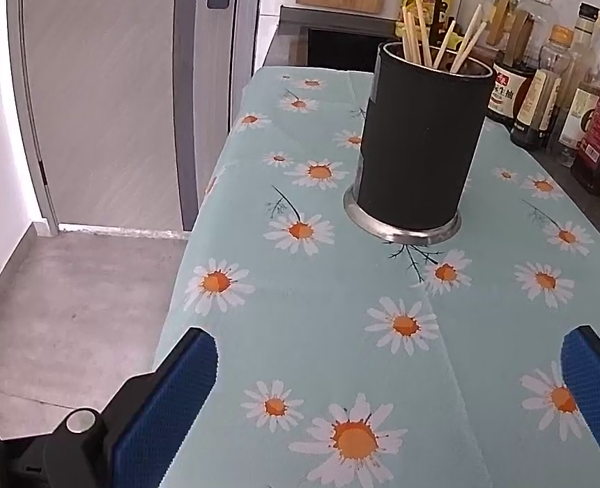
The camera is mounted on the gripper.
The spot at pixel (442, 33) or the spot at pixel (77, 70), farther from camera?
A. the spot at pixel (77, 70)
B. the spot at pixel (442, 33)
A
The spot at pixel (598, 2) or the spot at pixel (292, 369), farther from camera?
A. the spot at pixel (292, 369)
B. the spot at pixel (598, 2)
B
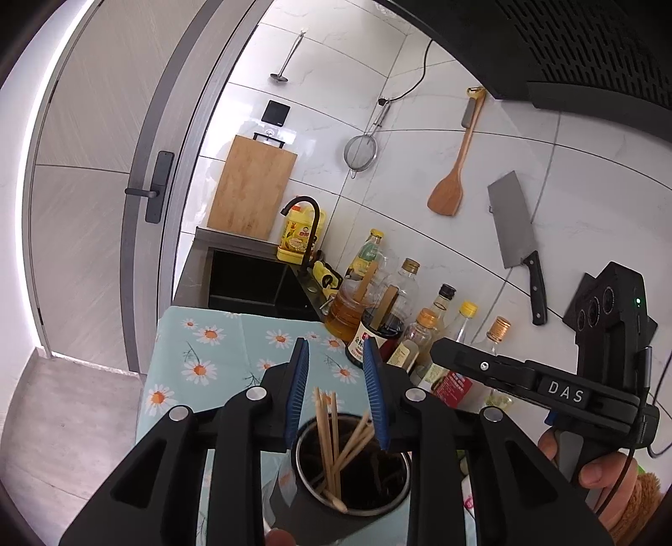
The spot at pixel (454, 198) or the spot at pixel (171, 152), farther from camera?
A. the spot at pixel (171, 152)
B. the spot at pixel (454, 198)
A
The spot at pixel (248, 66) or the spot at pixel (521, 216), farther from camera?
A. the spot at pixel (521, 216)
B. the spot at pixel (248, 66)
B
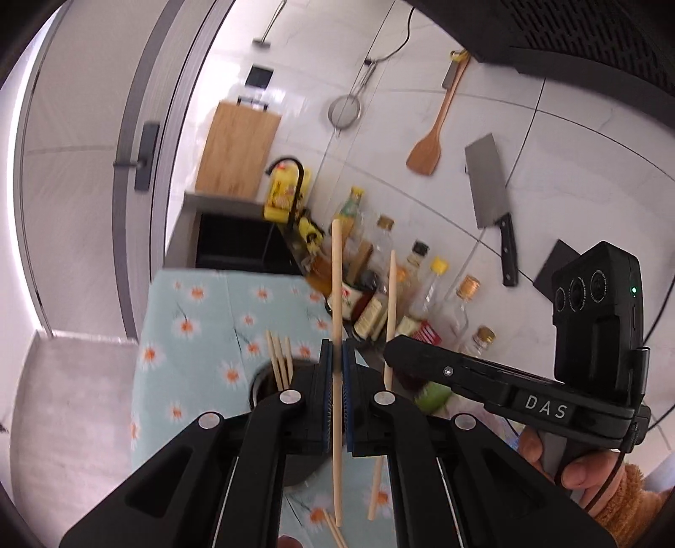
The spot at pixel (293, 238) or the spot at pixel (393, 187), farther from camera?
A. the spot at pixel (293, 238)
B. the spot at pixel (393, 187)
A
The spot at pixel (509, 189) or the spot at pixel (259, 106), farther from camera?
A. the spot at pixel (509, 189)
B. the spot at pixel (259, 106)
B
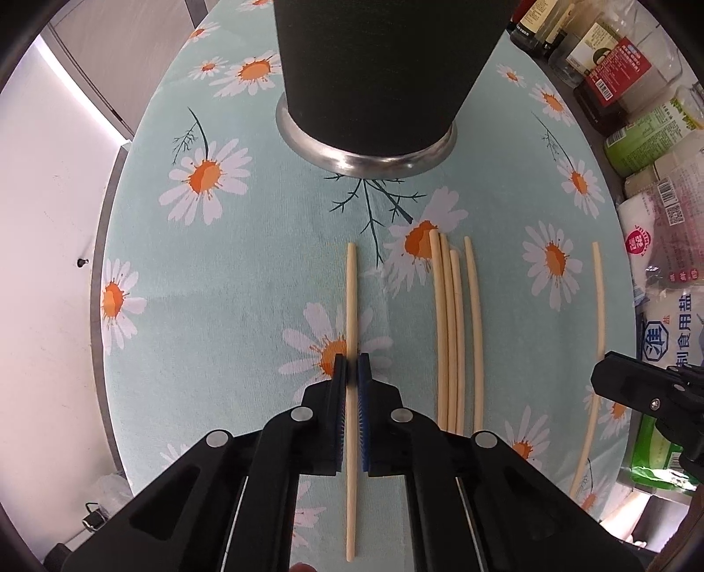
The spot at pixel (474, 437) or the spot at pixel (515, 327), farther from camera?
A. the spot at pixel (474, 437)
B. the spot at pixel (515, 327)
B
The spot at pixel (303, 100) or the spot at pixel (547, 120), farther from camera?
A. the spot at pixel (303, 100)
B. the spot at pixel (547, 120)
B
